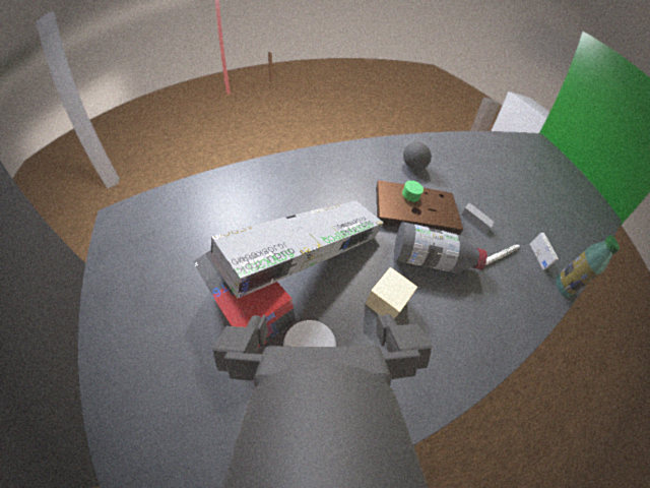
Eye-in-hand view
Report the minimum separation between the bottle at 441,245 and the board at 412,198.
22 millimetres
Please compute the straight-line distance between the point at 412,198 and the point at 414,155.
105 millimetres
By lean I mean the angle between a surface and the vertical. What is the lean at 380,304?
1 degree
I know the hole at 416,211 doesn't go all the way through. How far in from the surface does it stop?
8 millimetres
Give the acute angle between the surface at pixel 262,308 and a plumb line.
90 degrees
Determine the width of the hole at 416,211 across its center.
17 millimetres
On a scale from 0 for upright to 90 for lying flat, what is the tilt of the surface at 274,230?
68 degrees
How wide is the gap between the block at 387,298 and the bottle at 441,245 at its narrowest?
29 millimetres
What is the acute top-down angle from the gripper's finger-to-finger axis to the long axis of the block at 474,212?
47 degrees
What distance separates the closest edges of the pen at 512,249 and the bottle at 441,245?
9 millimetres
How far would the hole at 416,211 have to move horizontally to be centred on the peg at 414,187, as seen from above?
37 millimetres
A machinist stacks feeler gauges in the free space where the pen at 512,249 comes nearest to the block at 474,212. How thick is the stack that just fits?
43 millimetres
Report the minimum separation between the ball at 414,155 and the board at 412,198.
54 millimetres
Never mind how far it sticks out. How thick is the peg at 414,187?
31 millimetres
